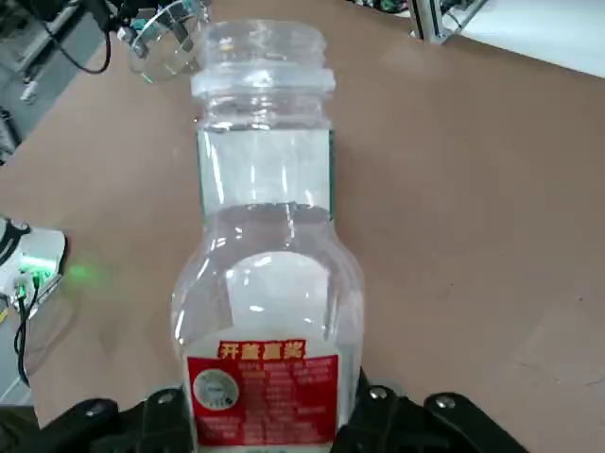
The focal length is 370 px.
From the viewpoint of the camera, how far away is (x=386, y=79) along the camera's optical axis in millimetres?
721

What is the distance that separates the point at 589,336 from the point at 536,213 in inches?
6.78

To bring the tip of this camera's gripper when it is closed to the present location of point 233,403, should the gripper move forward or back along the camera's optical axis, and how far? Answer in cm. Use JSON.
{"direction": "back", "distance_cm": 5.9}

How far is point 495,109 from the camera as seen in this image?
23.68 inches

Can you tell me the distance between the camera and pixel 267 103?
10.2 cm

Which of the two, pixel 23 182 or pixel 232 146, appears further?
pixel 23 182

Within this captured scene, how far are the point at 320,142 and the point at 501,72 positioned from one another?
2.162 feet

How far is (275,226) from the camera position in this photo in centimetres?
10.3

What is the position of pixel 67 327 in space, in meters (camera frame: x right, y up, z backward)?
(-0.575, -0.244, -0.884)

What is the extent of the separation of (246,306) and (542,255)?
531 millimetres

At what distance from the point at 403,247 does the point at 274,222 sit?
20.32 inches

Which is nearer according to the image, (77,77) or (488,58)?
(488,58)

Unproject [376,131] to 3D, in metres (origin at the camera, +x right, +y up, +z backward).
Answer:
(0.137, 0.182, -0.689)

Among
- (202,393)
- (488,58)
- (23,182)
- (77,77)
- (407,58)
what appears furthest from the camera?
(77,77)

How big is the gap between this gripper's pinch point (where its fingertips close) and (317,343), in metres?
0.069

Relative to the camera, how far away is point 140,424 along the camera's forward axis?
0.097 m

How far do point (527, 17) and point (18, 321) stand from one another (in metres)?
1.336

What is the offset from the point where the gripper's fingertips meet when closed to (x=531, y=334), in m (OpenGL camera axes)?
(0.307, -0.085, -0.319)

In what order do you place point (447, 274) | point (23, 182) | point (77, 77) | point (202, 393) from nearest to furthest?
point (202, 393) < point (447, 274) < point (23, 182) < point (77, 77)

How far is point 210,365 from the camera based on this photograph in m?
0.094

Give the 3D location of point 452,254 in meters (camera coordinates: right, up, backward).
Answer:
(0.225, -0.040, -0.553)

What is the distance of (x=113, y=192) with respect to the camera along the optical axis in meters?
0.991

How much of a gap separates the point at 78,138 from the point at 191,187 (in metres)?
0.602

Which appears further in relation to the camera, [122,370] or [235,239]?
[122,370]

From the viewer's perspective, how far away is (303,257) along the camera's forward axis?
0.100m

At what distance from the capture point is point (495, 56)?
63.4 cm

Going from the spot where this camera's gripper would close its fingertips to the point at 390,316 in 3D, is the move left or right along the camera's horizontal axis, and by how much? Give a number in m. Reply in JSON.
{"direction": "right", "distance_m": 0.142}
